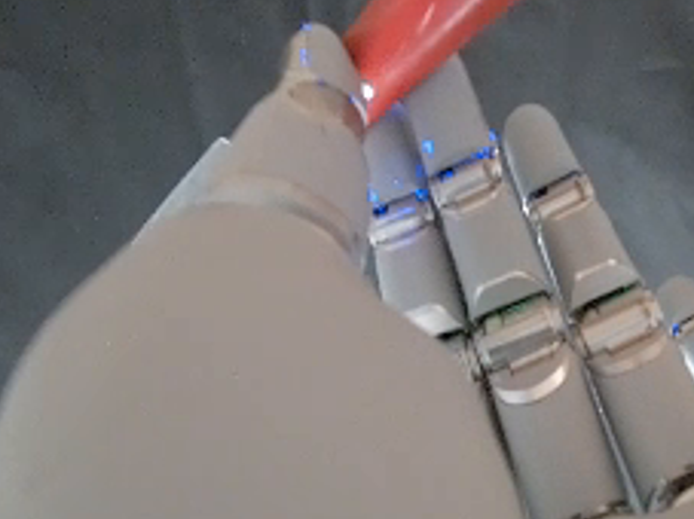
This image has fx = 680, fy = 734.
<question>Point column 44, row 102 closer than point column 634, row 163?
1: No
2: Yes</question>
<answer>1</answer>
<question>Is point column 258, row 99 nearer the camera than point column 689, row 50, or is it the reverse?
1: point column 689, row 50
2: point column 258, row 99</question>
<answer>1</answer>
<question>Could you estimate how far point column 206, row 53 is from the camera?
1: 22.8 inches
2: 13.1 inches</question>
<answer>1</answer>
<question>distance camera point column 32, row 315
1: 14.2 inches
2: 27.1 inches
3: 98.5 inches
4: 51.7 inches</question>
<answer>2</answer>
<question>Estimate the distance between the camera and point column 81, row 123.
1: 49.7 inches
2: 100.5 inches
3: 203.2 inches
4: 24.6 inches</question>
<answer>4</answer>
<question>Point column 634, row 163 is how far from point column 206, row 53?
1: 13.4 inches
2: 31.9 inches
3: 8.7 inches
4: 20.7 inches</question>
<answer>1</answer>
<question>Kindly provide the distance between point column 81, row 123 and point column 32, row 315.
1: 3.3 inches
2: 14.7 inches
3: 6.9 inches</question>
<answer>3</answer>
